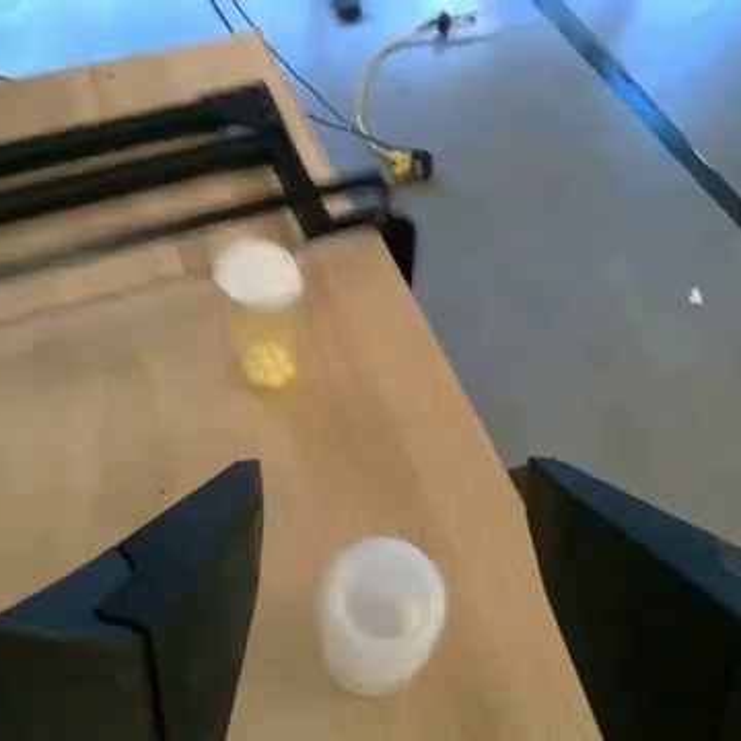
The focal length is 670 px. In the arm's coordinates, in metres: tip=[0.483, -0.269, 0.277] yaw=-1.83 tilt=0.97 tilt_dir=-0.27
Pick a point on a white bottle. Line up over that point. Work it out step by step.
White bottle: pixel (379, 606)
Spot straight below the gripper: (378, 607)
Gap right in the picture ≈ 0.001 m
Gap up in the picture ≈ 0.000 m
Picture right, in the arm's axes = (cos(yaw), sin(yaw)) = (cos(-1.83), sin(-1.83)) = (-0.256, -0.967)
Picture up, in the arm's axes = (-sin(yaw), cos(yaw)) = (0.967, -0.256)
Move = gap right × picture right + gap up × picture up = 0.001 × (-0.256, -0.967) + 0.000 × (0.967, -0.256) = (0.000, -0.001) m
Goal = tip + move = (0.483, -0.269) + (0.000, -0.001) = (0.483, -0.270) m
Length of the move = √(0.000² + (-0.001)²) = 0.001 m
Lined up before the move (within 0.02 m)? 0.001 < 0.02, so yes
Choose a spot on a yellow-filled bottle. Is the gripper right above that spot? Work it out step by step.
Yellow-filled bottle: pixel (262, 309)
Spot straight below the gripper: (378, 607)
Gap right in the picture ≈ -0.035 m
Gap up in the picture ≈ 0.095 m
Picture right, in the arm's axes = (cos(yaw), sin(yaw)) = (cos(-1.83), sin(-1.83)) = (-0.256, -0.967)
Picture up, in the arm's axes = (-sin(yaw), cos(yaw)) = (0.967, -0.256)
Move = gap right × picture right + gap up × picture up = -0.035 × (-0.256, -0.967) + 0.095 × (0.967, -0.256) = (0.101, 0.010) m
Goal = tip + move = (0.483, -0.269) + (0.101, 0.010) = (0.584, -0.259) m
Length of the move = √(0.101² + 0.010²) = 0.101 m
Lined up (within 0.02 m)? 0.101 ≥ 0.02, so no
